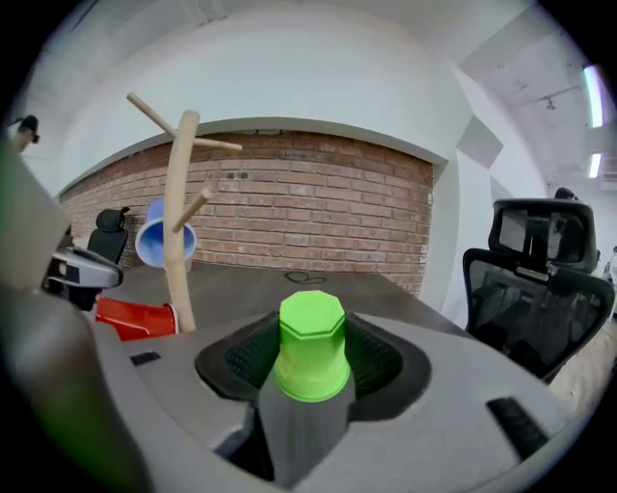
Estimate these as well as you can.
1. How far does pixel (426, 194) sit from pixel (287, 142)?
Options: 83.9 cm | 47.8 cm
83.9 cm
2. What's nearer the camera in this picture, pixel (250, 345) or pixel (349, 237)?
Options: pixel (250, 345) | pixel (349, 237)
pixel (250, 345)
3. How far back from pixel (183, 164) is pixel (282, 234) along the optical axis?
Options: 29.2 cm | 58.0 cm
58.0 cm
4. Distance of pixel (282, 234) relative to pixel (349, 237)?
Options: 32.7 cm | 3.5 cm | 7.3 cm | 15.5 cm
32.7 cm
5. Give me the depth of pixel (426, 194).
Options: 71.2 cm | 124.5 cm | 217.7 cm | 40.7 cm
71.2 cm
6. what is distance between pixel (438, 190) and pixel (250, 345)
Options: 51.6 cm | 25.0 cm | 106.4 cm
106.4 cm
